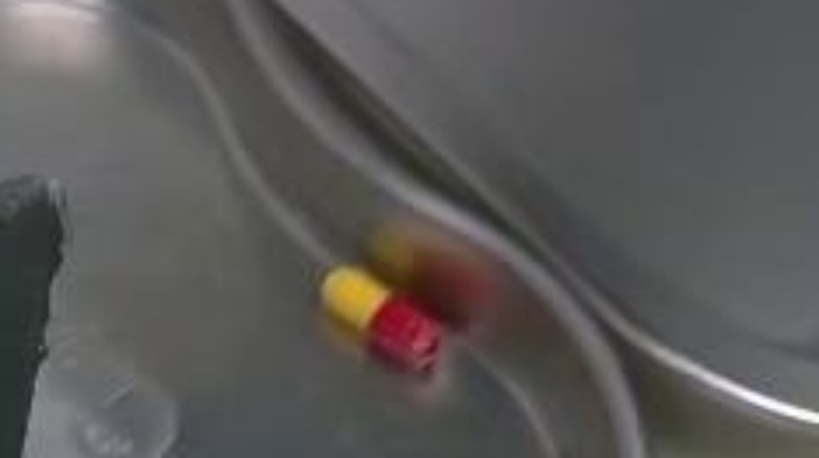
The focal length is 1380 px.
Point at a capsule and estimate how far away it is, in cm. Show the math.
Location: (393, 323)
Edges: (324, 280), (435, 359)
Size in pixels = sqrt((435 - 324)^2 + (359 - 280)^2) = 136 px
Actual size: about 2.1 cm
Distance = focal length * actual size / size in pixels = 1380 * 2.1 / 136 = 21.3 cm
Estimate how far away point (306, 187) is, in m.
0.221
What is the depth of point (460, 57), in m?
0.258
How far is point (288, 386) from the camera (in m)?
0.206
